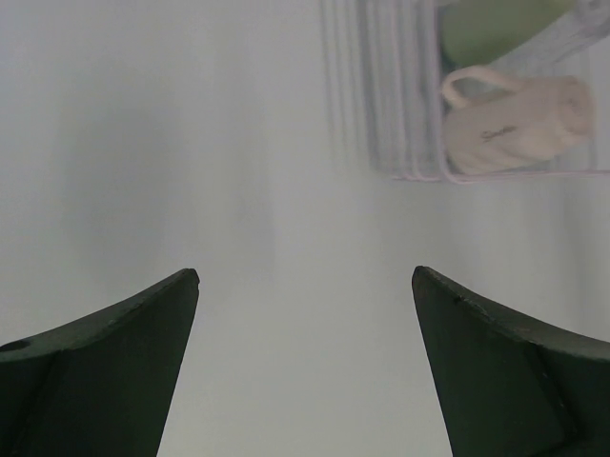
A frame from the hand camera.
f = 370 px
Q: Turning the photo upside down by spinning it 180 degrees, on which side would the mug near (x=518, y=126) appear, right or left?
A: Left.
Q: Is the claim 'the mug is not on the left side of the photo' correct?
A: Yes.
